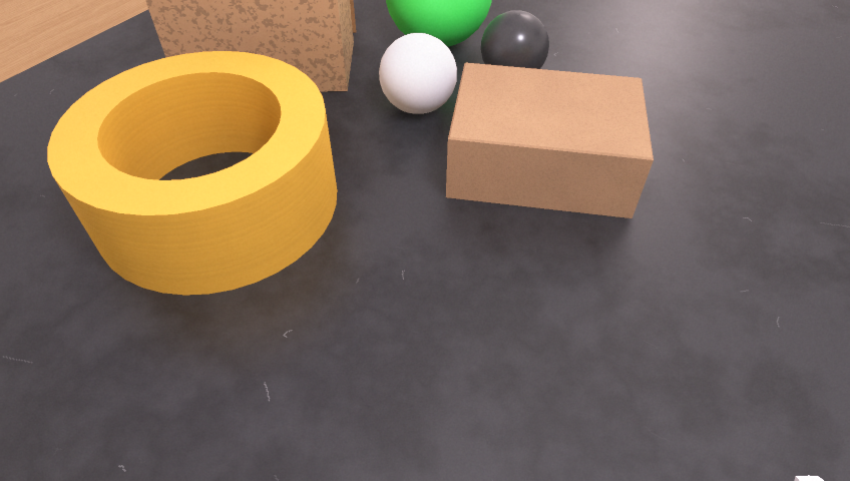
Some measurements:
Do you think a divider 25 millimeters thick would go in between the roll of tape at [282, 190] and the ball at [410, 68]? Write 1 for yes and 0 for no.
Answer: 1
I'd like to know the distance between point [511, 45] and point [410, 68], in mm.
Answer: 64
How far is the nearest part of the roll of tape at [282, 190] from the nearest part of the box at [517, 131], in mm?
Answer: 53
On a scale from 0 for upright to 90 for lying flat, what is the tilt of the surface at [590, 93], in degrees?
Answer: 90
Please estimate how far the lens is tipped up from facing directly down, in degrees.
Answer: 42
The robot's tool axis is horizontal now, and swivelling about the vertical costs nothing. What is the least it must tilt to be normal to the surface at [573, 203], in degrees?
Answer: 0
